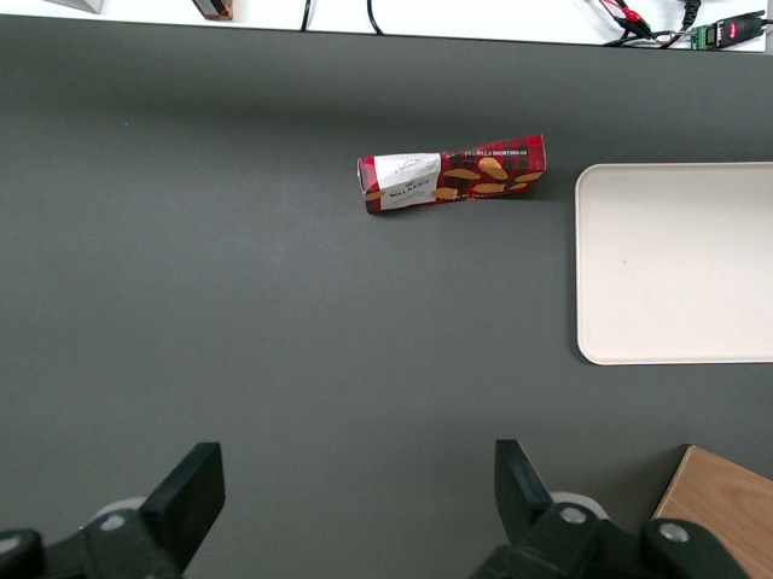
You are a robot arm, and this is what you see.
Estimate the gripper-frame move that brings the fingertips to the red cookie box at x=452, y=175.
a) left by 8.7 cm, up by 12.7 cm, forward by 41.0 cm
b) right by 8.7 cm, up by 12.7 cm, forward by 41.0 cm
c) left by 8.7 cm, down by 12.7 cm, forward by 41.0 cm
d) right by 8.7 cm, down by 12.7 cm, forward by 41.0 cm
b) right by 8.7 cm, up by 12.7 cm, forward by 41.0 cm

